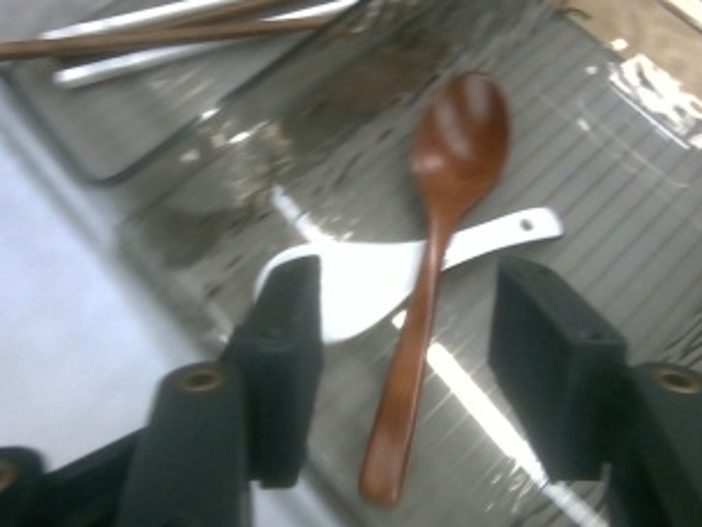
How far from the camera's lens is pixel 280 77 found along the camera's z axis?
0.552ft

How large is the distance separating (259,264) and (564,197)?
0.144m

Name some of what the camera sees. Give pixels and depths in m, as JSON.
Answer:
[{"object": "white ceramic soup spoon", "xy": [370, 280], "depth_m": 0.200}, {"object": "brown wooden spoon", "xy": [435, 271], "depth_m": 0.202}]

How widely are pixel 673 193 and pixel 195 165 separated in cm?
21.6

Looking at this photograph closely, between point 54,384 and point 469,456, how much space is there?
0.554 feet

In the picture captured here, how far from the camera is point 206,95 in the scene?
25.1 centimetres

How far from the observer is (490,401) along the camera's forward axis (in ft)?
0.662

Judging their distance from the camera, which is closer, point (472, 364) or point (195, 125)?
point (195, 125)

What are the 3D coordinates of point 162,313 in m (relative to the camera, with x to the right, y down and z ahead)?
(-0.080, 0.021, 0.215)

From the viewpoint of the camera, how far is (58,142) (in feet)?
0.797

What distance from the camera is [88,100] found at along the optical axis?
250mm

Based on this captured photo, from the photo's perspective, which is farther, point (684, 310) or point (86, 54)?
point (86, 54)

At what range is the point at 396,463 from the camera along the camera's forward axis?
0.175 meters

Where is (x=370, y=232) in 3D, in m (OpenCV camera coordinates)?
(0.009, -0.014, 0.227)

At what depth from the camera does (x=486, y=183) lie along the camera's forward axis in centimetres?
22.3

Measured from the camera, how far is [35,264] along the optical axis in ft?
0.730

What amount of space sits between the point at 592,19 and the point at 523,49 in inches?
1.72

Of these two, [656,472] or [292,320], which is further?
[292,320]
